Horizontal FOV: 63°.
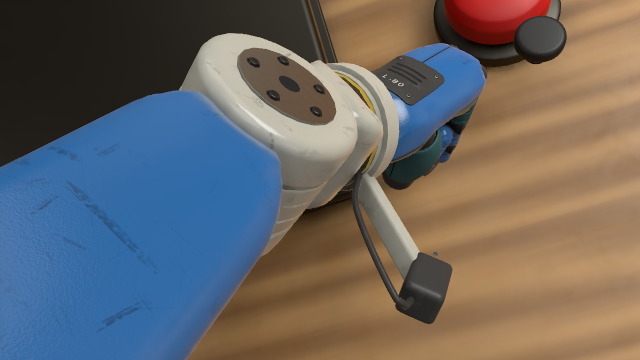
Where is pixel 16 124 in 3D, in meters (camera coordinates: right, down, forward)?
(-0.219, -0.040, 0.374)

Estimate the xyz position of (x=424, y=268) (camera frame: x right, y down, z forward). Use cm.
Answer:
(4.5, 3.8, 22.4)

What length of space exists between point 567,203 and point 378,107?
0.781 ft

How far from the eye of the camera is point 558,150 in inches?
16.74

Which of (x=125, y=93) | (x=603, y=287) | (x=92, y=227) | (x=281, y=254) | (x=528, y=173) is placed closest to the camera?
(x=92, y=227)

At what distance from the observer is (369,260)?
0.434 metres

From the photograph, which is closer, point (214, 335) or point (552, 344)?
point (552, 344)

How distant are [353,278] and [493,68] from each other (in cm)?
22.4

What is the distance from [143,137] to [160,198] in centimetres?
2.1

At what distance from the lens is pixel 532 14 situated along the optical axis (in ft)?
1.393

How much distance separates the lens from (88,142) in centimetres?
12.8

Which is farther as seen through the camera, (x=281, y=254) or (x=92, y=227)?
(x=281, y=254)

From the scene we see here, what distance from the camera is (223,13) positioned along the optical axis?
1.183 ft

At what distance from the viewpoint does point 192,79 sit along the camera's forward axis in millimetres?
181

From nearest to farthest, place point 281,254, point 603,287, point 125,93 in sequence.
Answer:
point 125,93 < point 603,287 < point 281,254

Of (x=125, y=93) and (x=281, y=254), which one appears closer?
(x=125, y=93)

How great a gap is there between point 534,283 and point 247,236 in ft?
1.061

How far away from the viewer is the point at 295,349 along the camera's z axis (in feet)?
1.393

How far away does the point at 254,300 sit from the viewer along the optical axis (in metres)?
0.447

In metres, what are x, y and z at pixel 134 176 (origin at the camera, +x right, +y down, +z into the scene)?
(-0.046, -0.001, 0.128)

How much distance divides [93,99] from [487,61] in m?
0.322

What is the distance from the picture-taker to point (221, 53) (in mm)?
185

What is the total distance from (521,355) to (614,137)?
0.620 feet
